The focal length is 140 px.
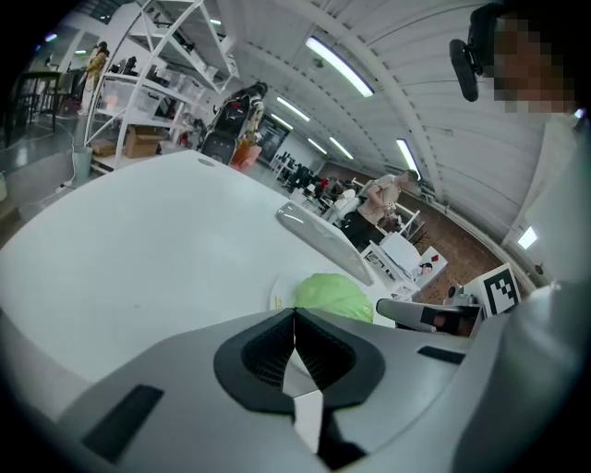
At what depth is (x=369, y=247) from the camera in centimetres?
144.8

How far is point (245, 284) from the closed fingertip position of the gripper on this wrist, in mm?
83

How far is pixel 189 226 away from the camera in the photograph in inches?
6.60

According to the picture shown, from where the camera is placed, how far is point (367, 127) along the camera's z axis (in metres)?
2.777

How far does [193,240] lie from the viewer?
0.156 meters

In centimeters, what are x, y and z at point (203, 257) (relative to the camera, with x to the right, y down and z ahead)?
(-11.0, 2.5, 14.9)

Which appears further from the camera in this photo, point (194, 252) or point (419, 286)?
point (419, 286)

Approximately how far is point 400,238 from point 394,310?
1.545 m

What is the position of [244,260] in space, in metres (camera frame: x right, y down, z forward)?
(-0.071, 0.033, 0.187)

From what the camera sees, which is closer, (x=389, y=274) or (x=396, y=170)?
(x=389, y=274)

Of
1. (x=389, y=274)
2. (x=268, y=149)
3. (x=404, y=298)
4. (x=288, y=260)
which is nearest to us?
(x=288, y=260)

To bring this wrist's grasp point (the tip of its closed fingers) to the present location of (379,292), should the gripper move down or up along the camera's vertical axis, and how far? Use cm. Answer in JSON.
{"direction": "down", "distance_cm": 13.0}

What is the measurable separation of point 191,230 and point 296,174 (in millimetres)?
5242

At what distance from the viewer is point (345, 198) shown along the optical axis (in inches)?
131.88

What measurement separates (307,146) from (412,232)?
16.660ft

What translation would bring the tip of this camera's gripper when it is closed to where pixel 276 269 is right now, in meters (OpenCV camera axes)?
(-0.037, -0.003, 0.101)

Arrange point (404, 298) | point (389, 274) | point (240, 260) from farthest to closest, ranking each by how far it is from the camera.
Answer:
point (389, 274) > point (404, 298) > point (240, 260)

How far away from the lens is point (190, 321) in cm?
9.1

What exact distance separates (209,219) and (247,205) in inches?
5.12

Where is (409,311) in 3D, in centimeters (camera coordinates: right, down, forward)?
(13.8, 9.1, 12.9)

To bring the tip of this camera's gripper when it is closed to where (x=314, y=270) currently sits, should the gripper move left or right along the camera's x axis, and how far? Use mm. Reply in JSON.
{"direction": "right", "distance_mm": 30}

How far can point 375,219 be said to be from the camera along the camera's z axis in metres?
1.768

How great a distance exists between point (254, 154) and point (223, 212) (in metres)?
2.339

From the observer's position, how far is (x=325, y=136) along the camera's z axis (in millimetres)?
5019

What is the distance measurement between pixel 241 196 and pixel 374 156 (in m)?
5.232

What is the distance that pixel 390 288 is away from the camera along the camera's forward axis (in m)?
1.100

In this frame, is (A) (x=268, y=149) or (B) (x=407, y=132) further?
(A) (x=268, y=149)
